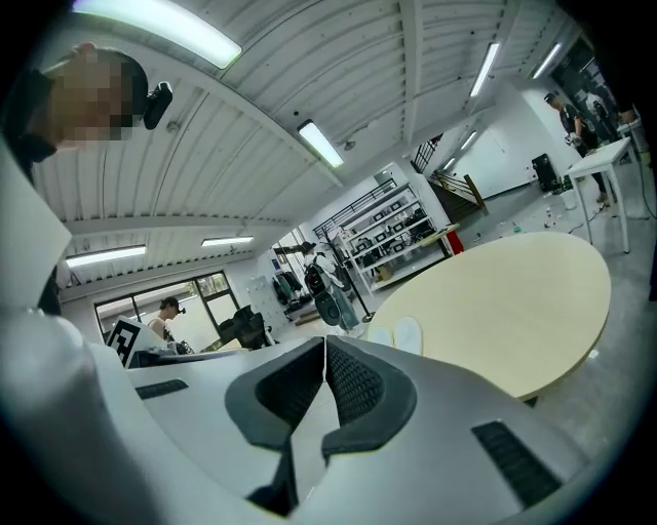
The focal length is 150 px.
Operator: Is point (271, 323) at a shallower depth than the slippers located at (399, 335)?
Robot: no
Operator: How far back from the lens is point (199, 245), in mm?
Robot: 3057 mm
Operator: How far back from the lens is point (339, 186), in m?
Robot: 3.680 m
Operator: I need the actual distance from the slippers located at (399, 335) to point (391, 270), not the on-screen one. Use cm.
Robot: 336.6 cm
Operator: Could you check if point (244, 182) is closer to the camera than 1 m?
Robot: no
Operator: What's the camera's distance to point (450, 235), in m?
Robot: 2.610 m
